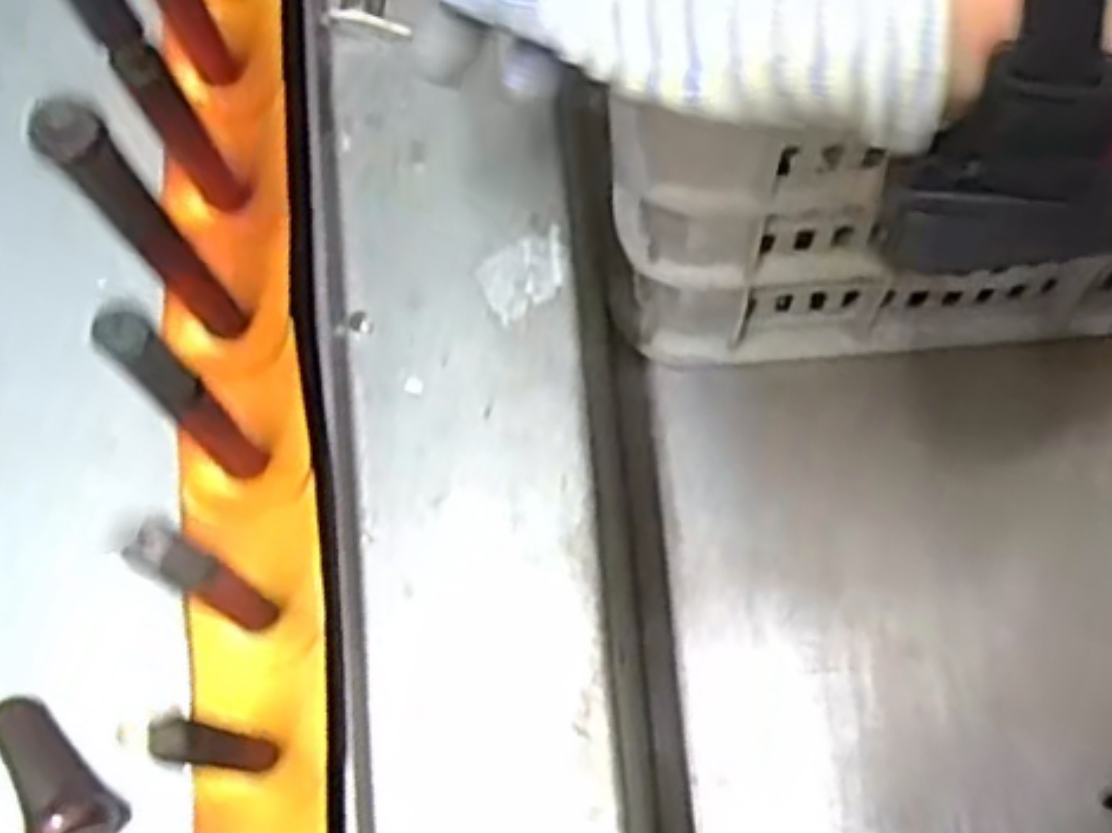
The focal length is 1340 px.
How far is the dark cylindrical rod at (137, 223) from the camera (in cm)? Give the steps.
Endpoints: (36, 102), (247, 321)
Real span: about 9.5 cm
Apparent span = sqrt((247 - 36)^2 + (321 - 102)^2) = 304 px
Depth = focal length * real span / apparent span = 1340 * 9.5 / 304 = 41.9 cm
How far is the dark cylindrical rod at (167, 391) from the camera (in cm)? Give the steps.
Endpoints: (98, 309), (262, 473)
Real span: about 7.1 cm
Apparent span = sqrt((262 - 98)^2 + (473 - 309)^2) = 232 px
Depth = focal length * real span / apparent span = 1340 * 7.1 / 232 = 41.0 cm
